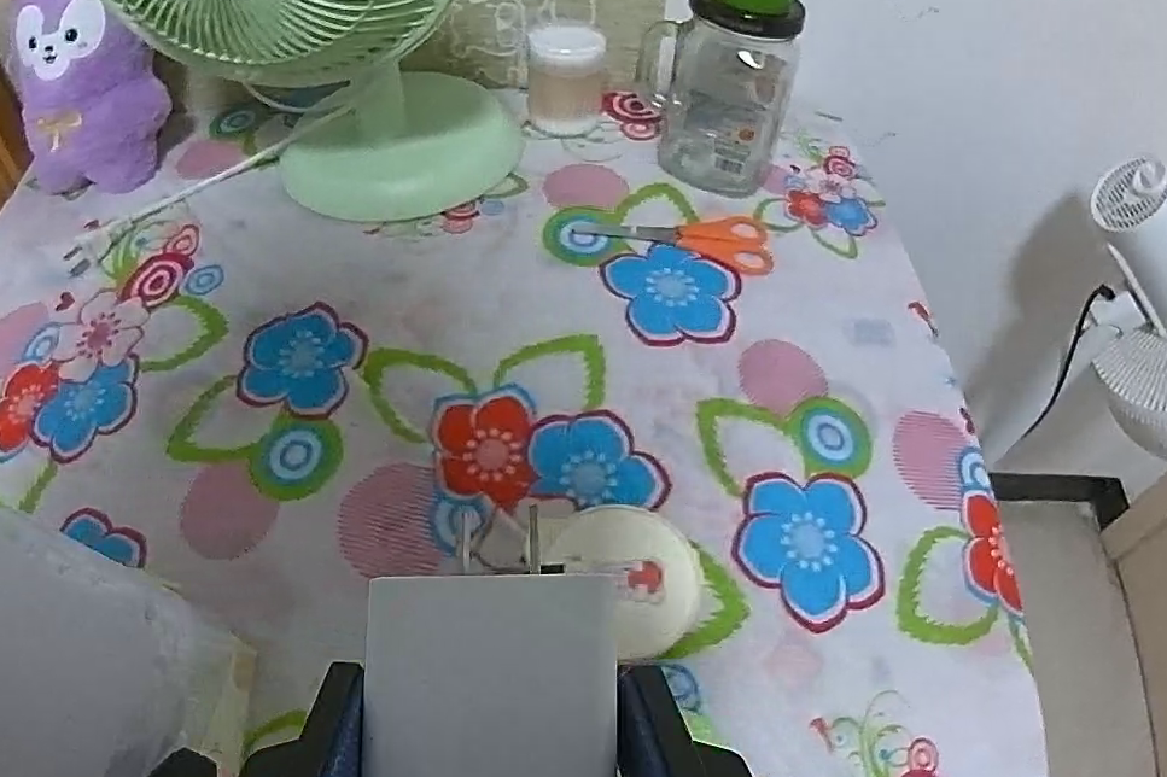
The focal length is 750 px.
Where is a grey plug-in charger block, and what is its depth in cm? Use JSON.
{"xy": [489, 712], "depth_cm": 10.4}
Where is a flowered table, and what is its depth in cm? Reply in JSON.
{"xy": [839, 350], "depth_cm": 39.3}
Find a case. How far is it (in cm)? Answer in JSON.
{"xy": [42, 700], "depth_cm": 11.0}
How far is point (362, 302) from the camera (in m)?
0.419
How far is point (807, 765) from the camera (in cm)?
28.6
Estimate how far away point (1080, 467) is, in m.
1.030
